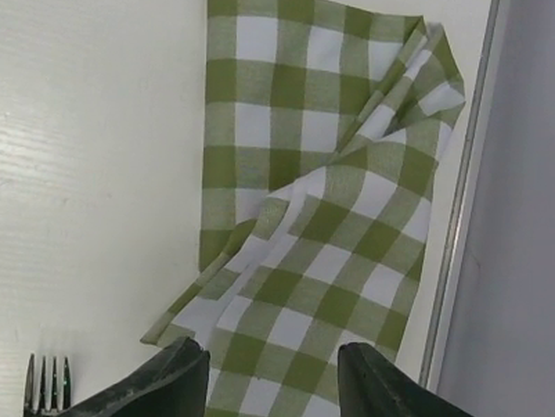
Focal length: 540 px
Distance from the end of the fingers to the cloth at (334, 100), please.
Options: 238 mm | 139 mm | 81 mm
238 mm
